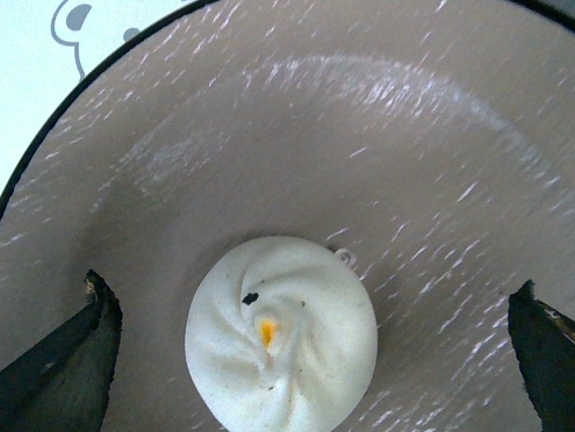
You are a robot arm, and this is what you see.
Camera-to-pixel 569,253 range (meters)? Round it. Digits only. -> 0.13
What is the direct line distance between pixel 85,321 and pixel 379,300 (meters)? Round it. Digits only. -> 0.09
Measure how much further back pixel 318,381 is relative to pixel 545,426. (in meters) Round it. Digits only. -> 0.03
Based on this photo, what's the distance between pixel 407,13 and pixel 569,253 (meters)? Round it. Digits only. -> 0.09
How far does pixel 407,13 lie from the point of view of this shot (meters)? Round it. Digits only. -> 0.15
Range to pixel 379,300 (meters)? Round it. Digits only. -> 0.14
